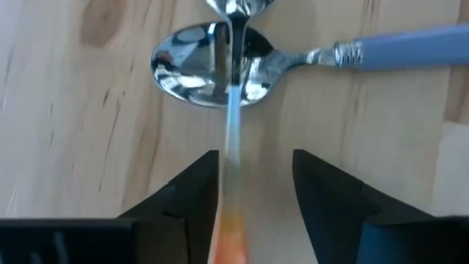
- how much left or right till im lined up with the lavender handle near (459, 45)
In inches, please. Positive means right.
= 3.3
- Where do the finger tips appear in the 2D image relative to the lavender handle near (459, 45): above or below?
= Below
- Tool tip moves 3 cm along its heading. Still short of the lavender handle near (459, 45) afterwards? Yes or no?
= No
